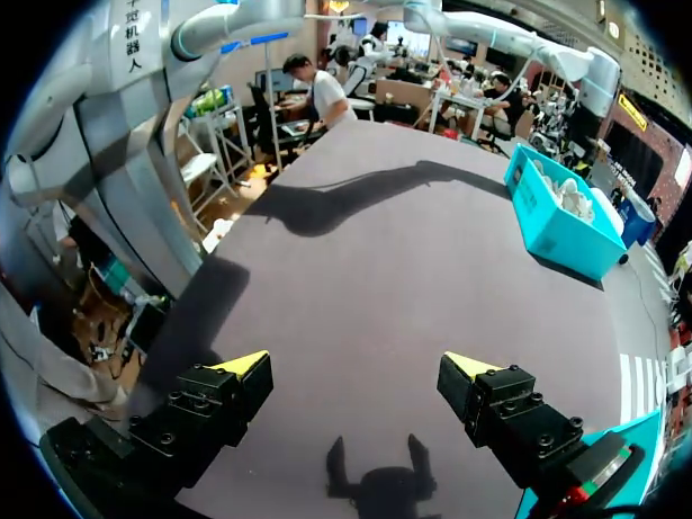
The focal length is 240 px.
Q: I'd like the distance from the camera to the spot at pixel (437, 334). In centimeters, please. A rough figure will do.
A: Approximately 32 centimeters.
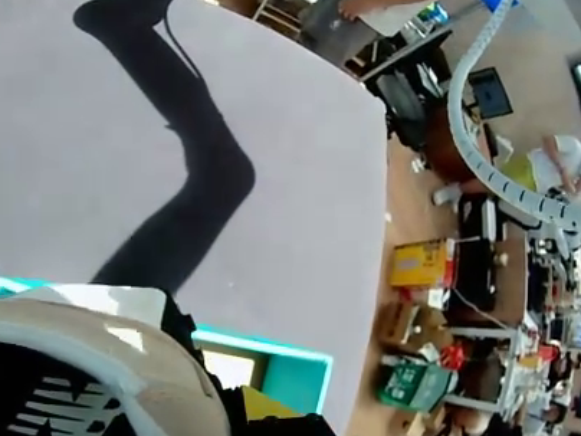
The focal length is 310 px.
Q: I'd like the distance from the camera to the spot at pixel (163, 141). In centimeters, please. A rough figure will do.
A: Approximately 42 centimeters.
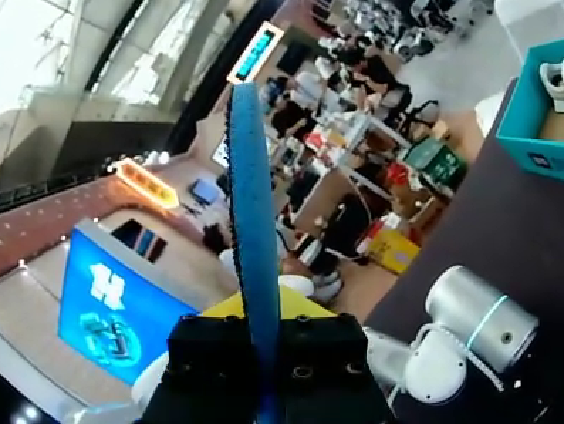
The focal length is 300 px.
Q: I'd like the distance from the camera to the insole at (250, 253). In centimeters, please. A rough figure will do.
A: Approximately 8 centimeters.
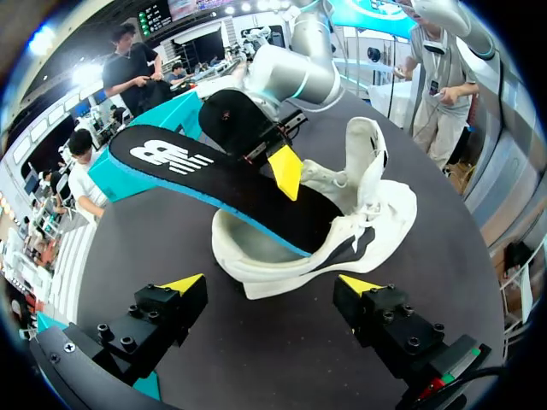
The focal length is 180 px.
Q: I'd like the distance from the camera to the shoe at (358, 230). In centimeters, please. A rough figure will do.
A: Approximately 17 centimeters.
